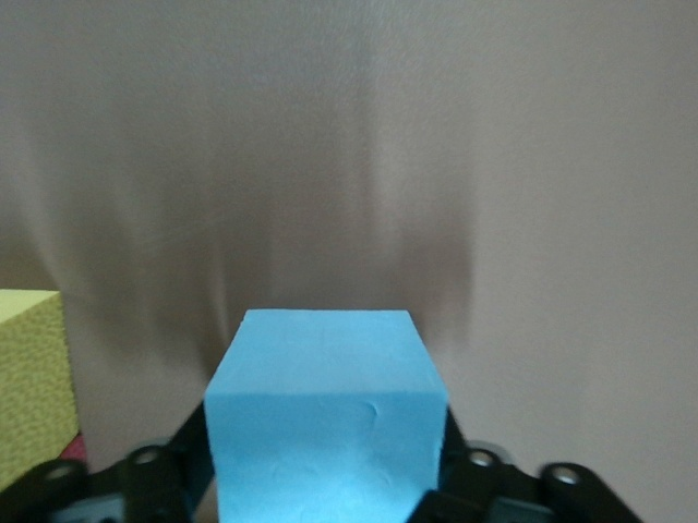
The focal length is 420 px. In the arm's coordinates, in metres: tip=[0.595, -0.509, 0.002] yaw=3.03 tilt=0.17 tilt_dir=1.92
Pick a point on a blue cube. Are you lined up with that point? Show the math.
Blue cube: at (327, 371)
Where the gripper would land: (325, 416)
Offset right in the image: about 0.001 m
Offset up in the image: about 0.045 m
Image right, in the arm's axes = (cos(yaw), sin(yaw)) = (cos(3.03), sin(3.03)) = (-0.994, 0.111)
Image up, in the arm's axes = (-sin(yaw), cos(yaw)) = (-0.111, -0.994)
Move = offset right * image right + offset up * image up = 0.001 * (-0.994, 0.111) + 0.045 * (-0.111, -0.994) = (-0.006, -0.045) m
New position = tip + move = (0.595, -0.509) + (-0.006, -0.045) = (0.589, -0.554) m
Length of the move = sqrt((-0.006)^2 + (-0.045)^2) = 0.045 m
Lined up (within 0.02 m)? 0.045 >= 0.02, so no
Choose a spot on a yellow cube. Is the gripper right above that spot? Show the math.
Yellow cube: at (34, 381)
Where the gripper would land: (325, 416)
Offset right in the image: about -0.095 m
Offset up in the image: about 0.032 m
Image right, in the arm's axes = (cos(yaw), sin(yaw)) = (cos(3.03), sin(3.03)) = (-0.994, 0.111)
Image up, in the arm's axes = (-sin(yaw), cos(yaw)) = (-0.111, -0.994)
Move = offset right * image right + offset up * image up = -0.095 * (-0.994, 0.111) + 0.032 * (-0.111, -0.994) = (0.091, -0.042) m
New position = tip + move = (0.595, -0.509) + (0.091, -0.042) = (0.686, -0.551) m
Length of the move = sqrt(0.091^2 + (-0.042)^2) = 0.100 m
Lined up (within 0.02 m)? 0.100 >= 0.02, so no
